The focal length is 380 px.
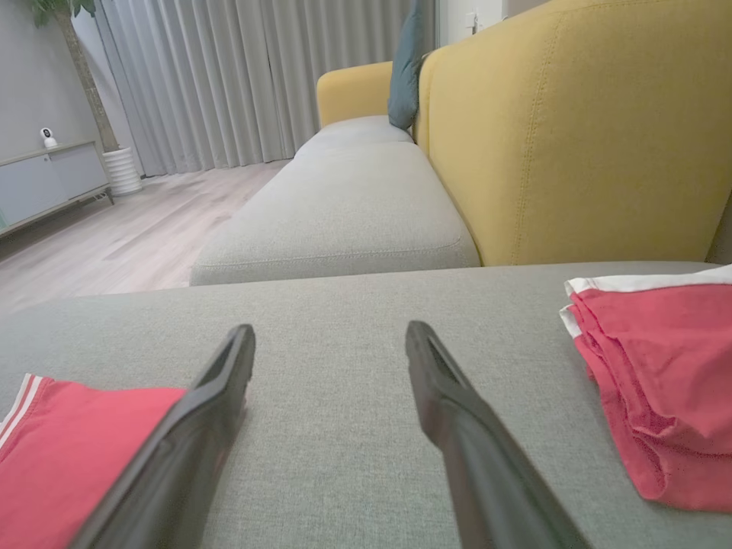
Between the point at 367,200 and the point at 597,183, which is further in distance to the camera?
the point at 367,200

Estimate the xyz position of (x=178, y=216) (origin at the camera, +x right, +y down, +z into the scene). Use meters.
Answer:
(-1.192, -0.370, 2.314)

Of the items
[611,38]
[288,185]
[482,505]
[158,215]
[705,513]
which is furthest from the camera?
[158,215]

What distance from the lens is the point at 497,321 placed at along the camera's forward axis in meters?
0.370

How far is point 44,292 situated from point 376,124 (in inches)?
73.27

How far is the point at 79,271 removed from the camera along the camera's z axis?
5.353ft

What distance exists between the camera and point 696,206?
560 mm

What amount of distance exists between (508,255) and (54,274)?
199.7 cm

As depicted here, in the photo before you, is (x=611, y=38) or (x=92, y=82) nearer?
(x=611, y=38)

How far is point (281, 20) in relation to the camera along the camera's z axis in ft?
10.795

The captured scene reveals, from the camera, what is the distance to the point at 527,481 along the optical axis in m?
0.062

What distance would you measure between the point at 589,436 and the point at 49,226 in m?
3.309

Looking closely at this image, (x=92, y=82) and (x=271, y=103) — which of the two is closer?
(x=92, y=82)

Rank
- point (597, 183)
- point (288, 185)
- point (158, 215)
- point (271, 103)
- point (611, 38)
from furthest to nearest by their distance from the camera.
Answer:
point (271, 103) > point (158, 215) > point (288, 185) > point (597, 183) > point (611, 38)

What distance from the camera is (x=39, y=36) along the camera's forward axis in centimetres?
259.7

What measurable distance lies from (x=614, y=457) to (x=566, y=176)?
0.416 meters

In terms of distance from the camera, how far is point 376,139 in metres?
1.768

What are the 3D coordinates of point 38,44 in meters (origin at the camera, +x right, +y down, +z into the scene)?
(-2.430, -1.731, 2.591)

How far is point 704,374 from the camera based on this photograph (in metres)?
0.237

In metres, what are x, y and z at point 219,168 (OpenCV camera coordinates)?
(-1.488, -1.085, 3.779)

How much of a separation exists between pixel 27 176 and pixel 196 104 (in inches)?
72.27

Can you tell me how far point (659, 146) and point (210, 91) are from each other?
12.609 ft

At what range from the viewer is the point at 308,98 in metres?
3.566
